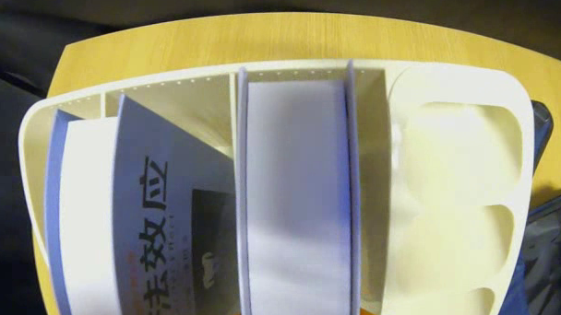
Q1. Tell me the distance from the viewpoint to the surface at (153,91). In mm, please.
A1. Estimated at 149 mm.

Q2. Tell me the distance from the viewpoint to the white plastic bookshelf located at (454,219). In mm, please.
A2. Estimated at 146 mm.

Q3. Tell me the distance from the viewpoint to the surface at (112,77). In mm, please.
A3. Estimated at 332 mm.

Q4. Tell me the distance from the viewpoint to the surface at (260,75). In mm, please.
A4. Estimated at 137 mm.

